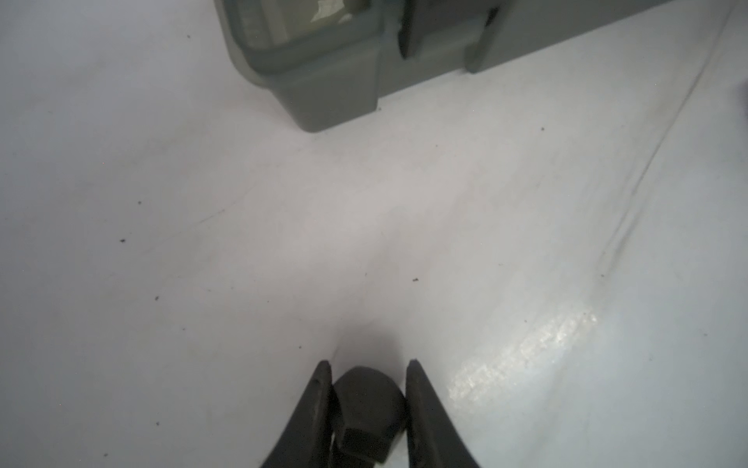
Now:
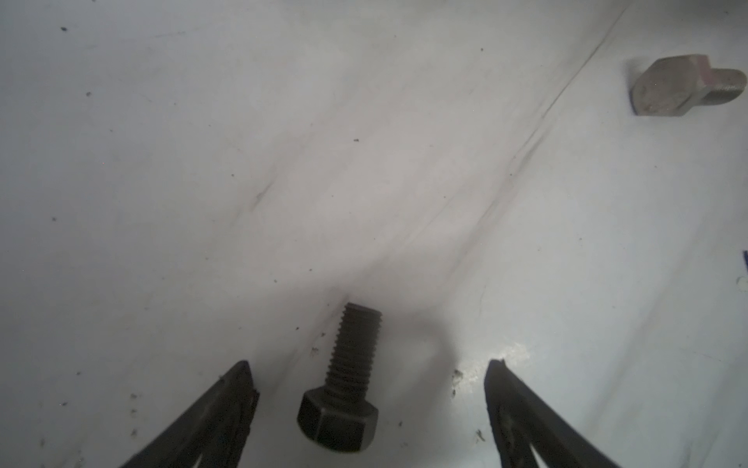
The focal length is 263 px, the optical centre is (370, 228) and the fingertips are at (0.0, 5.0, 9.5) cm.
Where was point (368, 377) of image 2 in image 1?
out of view
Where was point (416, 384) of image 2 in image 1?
out of view
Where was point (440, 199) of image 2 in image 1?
[521, 324]
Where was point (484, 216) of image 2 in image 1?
[577, 333]
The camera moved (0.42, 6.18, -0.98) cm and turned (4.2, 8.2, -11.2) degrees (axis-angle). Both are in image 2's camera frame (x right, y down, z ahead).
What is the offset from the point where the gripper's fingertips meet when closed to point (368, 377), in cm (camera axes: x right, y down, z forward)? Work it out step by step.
Same point in image 1: out of view, so can't triangulate
Depth ≈ 9.0 cm
Right of the camera ≈ -0.1 cm
Down from the camera ≈ 4.8 cm
From the fingertips = (right, down, depth) - fingertips = (-0.1, 4.8, 9.0) - (0.0, 5.0, 9.5) = (-0.1, -0.2, -0.5) cm
Between the fingers? yes
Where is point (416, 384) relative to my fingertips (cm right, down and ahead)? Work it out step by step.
Same point in image 1: out of view, so can't triangulate
Depth ≈ 10.4 cm
Right of the camera ≈ 1.8 cm
Down from the camera ≈ 5.8 cm
From the fingertips = (right, down, depth) - fingertips = (1.8, 5.8, 10.4) - (0.0, 5.0, 9.5) = (1.8, 0.8, 0.9) cm
Between the fingers? maybe
